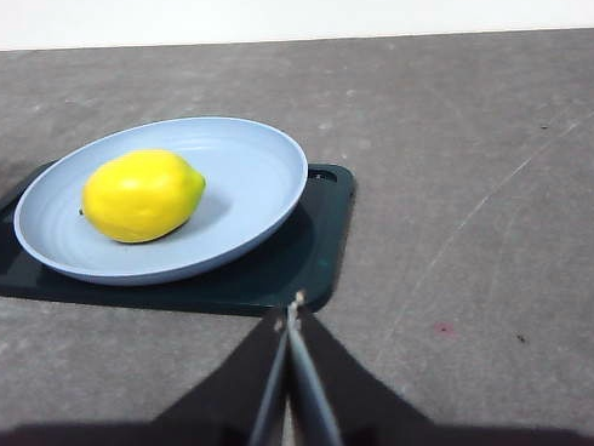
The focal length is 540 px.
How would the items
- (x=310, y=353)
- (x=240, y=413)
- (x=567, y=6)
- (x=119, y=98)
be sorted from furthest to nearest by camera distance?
1. (x=567, y=6)
2. (x=119, y=98)
3. (x=310, y=353)
4. (x=240, y=413)

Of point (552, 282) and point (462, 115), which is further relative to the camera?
point (462, 115)

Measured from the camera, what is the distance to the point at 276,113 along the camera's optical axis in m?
0.54

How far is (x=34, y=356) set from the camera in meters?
0.30

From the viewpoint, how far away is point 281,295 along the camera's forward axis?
31.4 cm

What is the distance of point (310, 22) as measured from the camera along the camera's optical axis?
0.73m

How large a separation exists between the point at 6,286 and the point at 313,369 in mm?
308

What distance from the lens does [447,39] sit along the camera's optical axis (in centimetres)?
69.2

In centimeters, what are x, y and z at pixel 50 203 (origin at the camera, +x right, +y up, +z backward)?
(-17.6, 1.4, -38.9)

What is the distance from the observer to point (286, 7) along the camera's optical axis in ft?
2.39

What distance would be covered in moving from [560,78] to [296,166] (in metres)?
0.33

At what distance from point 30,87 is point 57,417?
528 mm

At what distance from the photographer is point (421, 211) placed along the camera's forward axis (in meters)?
0.38

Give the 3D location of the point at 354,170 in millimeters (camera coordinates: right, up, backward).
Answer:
(46, 42, -438)

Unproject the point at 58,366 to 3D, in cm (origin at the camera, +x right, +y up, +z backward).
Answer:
(-12.6, -7.6, -29.1)

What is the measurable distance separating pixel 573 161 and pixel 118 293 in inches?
13.38

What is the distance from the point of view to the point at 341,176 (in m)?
0.41

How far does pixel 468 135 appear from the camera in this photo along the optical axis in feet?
1.54

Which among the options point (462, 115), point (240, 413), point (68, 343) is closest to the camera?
point (240, 413)

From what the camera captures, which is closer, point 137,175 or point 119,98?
point 137,175

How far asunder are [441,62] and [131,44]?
445mm

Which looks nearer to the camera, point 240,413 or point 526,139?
point 240,413

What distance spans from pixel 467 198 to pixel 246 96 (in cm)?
29.1
